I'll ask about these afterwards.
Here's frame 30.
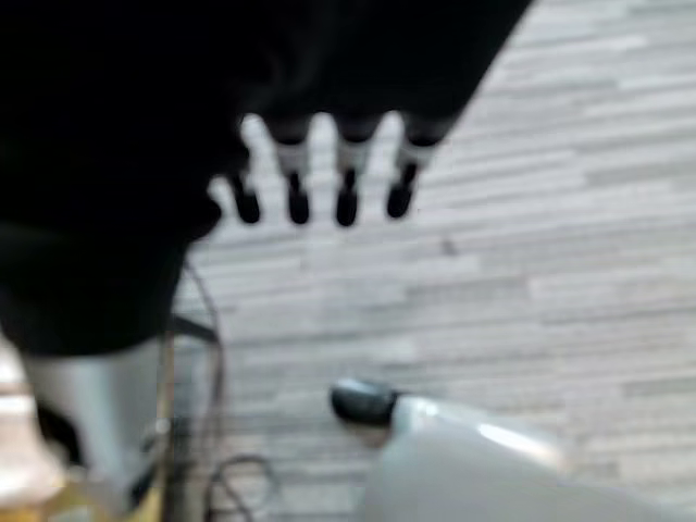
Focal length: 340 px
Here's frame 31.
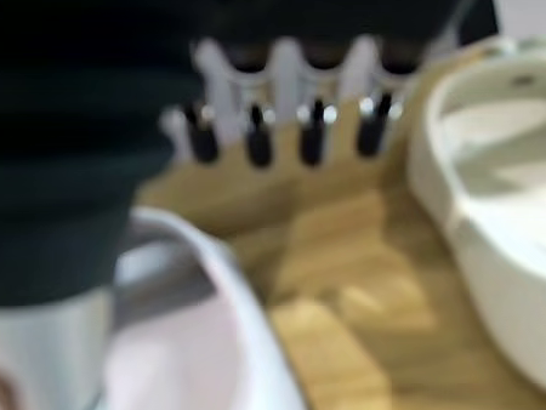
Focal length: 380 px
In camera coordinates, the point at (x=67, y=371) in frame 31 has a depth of 93 mm.
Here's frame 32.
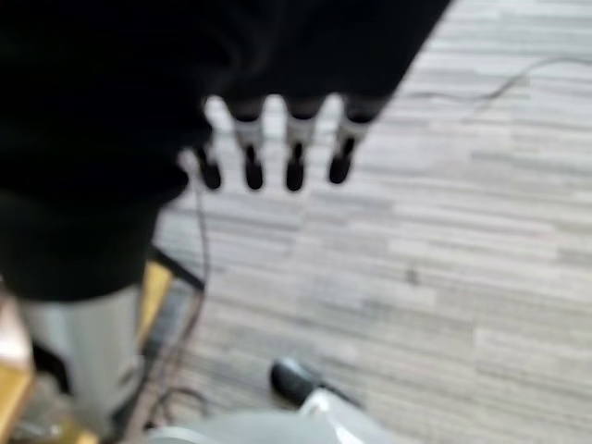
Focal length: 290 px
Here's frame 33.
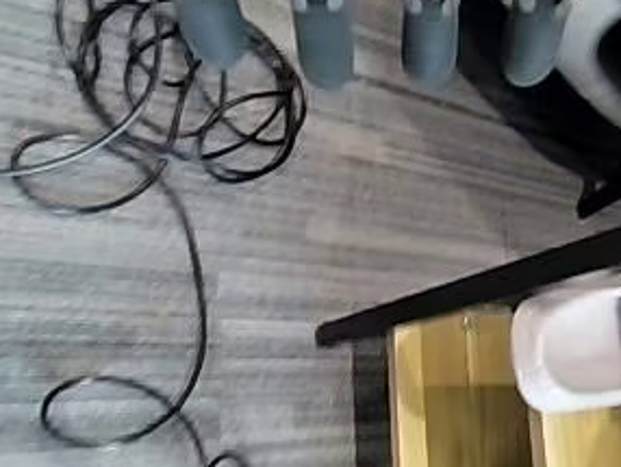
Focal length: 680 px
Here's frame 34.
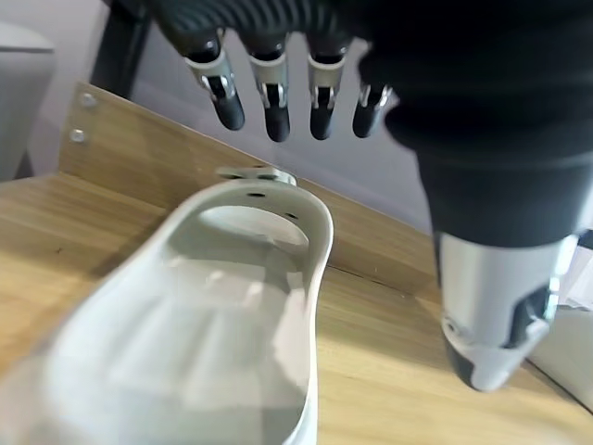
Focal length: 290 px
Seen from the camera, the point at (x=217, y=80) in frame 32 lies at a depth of 61 mm.
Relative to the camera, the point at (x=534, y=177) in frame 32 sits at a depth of 717 mm.
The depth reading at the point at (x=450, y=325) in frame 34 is 94 mm.
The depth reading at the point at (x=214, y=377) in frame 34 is 132 mm.
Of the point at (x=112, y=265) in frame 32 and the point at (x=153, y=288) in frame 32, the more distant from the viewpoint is the point at (x=153, y=288) in frame 32.
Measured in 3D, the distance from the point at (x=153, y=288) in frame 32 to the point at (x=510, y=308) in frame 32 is 738 mm.
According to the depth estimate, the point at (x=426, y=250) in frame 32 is 678 mm from the camera.
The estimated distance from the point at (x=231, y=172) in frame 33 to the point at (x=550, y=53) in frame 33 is 550 mm.
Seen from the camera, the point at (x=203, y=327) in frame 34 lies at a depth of 155 mm.
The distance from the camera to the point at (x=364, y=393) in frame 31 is 162 mm.
